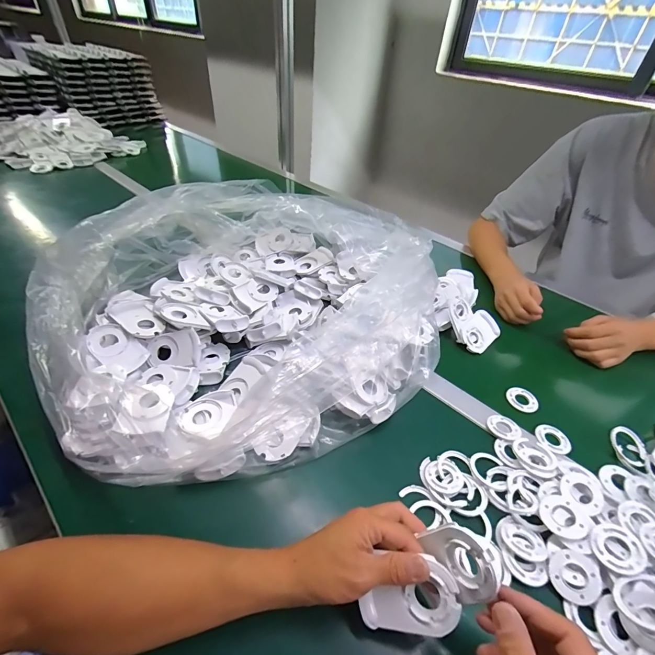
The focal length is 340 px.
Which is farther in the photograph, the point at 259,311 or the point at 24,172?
the point at 24,172

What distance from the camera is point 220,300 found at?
573mm

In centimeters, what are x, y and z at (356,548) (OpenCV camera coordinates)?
(2.4, 18.9, 29.2)

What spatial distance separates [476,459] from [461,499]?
0.194 ft

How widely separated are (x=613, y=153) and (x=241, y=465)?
86.7cm

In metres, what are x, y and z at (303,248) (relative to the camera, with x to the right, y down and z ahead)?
(-0.053, -0.170, 0.736)

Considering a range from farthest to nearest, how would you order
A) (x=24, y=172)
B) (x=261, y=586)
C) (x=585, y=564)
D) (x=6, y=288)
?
(x=24, y=172), (x=6, y=288), (x=585, y=564), (x=261, y=586)

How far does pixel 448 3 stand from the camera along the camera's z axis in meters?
1.400

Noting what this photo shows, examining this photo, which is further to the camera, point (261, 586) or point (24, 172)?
point (24, 172)

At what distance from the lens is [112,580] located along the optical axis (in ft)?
0.897

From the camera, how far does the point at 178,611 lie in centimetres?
27.6

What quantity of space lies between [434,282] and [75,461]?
537 mm

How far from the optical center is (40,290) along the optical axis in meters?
0.503

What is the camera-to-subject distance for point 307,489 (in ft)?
1.544

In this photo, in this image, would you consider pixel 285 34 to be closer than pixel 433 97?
Yes

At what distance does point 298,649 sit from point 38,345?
0.467 metres

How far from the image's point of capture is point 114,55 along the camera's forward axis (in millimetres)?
1541

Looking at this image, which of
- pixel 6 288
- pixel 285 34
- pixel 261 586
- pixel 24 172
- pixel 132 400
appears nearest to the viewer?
pixel 261 586

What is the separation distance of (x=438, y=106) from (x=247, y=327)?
173.8cm

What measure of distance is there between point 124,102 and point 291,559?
209.4 cm

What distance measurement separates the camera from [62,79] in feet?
4.941

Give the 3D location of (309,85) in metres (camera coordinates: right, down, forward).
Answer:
(-0.071, -0.958, 1.347)

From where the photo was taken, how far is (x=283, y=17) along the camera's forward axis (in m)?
0.953
